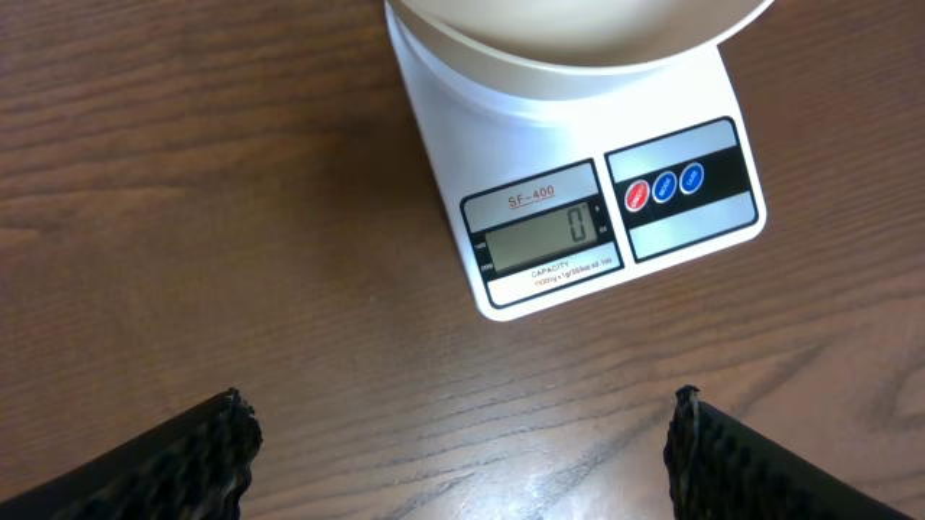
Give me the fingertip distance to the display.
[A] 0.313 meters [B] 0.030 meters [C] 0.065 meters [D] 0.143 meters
D
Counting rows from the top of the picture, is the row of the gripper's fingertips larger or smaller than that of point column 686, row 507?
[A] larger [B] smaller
B
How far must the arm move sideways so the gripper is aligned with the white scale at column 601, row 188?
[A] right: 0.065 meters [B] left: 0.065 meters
A
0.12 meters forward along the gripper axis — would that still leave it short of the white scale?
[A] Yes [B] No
A
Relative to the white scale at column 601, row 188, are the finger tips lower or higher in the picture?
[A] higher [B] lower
B
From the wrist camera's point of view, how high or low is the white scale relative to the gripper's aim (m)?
up: 0.005 meters
